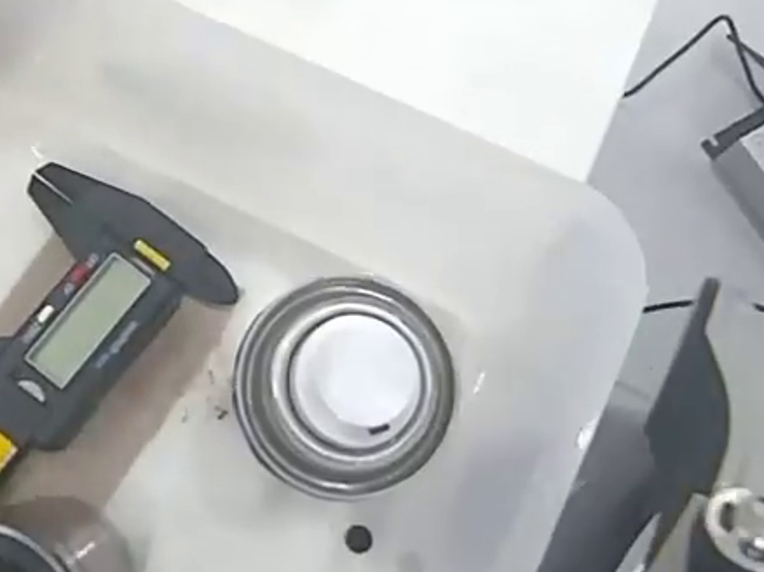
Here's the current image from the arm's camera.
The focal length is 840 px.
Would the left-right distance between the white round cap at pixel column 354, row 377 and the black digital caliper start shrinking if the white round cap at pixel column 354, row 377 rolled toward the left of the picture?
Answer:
yes
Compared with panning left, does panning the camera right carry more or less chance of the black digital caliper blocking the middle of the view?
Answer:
less
